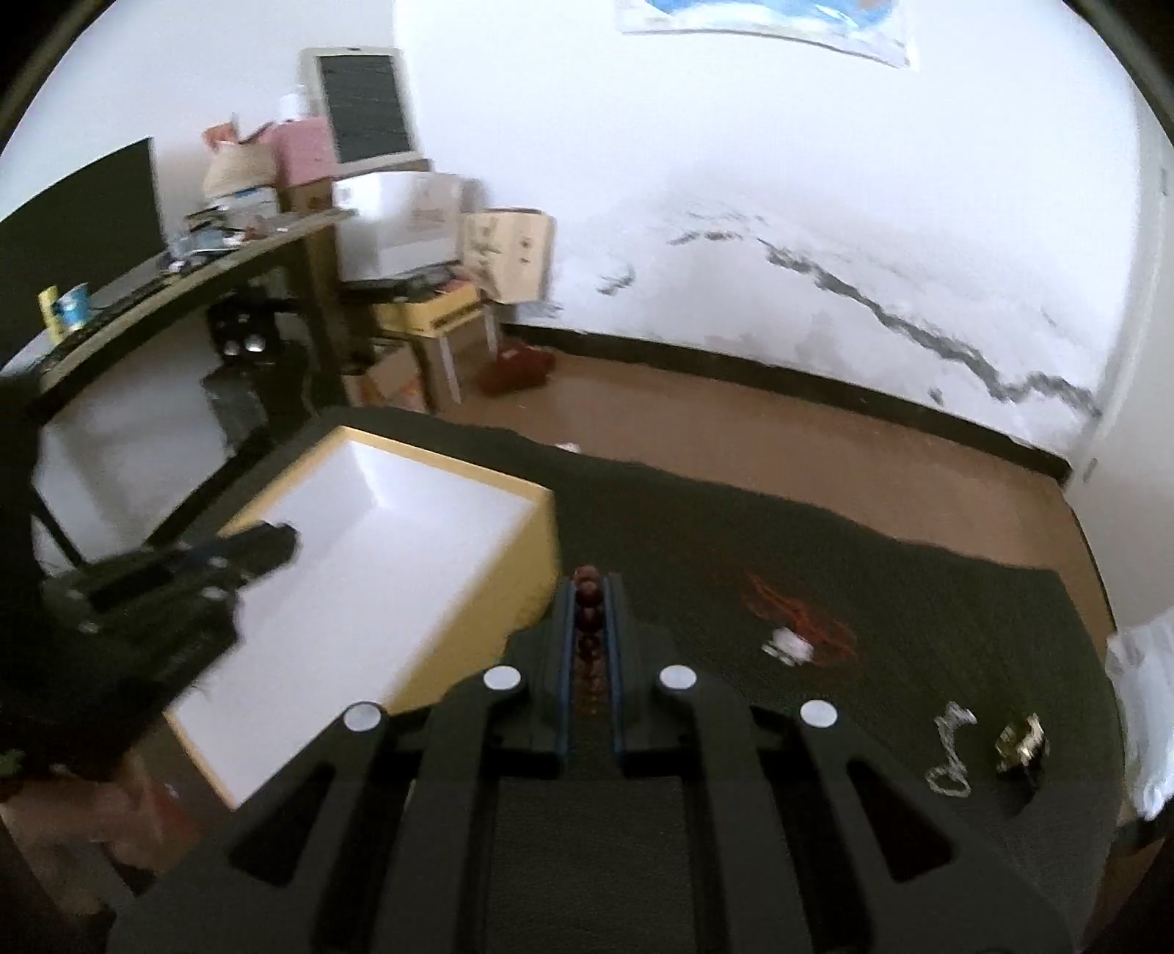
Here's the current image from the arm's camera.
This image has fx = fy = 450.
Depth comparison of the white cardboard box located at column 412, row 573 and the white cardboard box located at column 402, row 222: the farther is the white cardboard box located at column 402, row 222.
